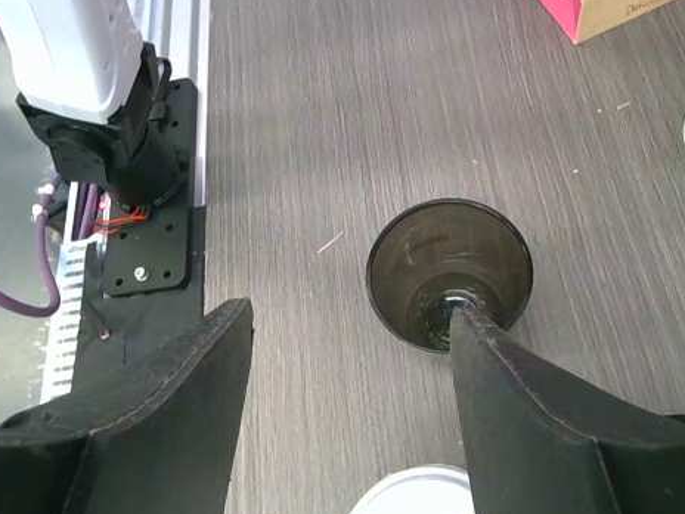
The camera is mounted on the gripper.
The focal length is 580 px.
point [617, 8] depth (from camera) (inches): 17
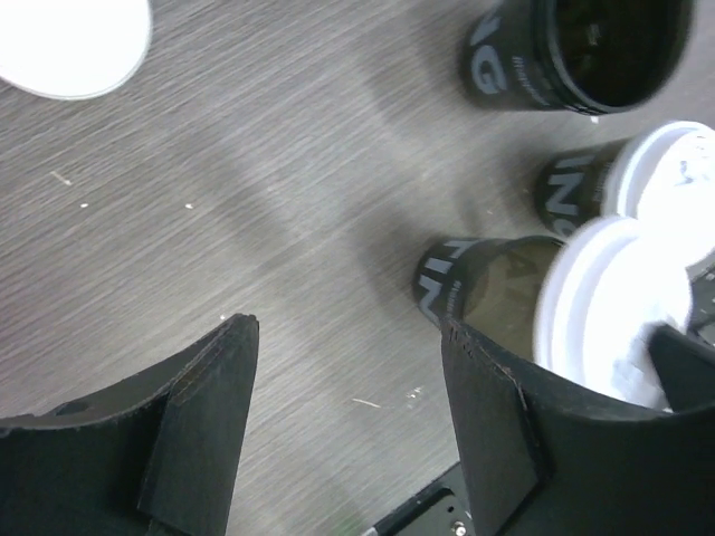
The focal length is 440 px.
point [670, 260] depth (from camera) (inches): 8
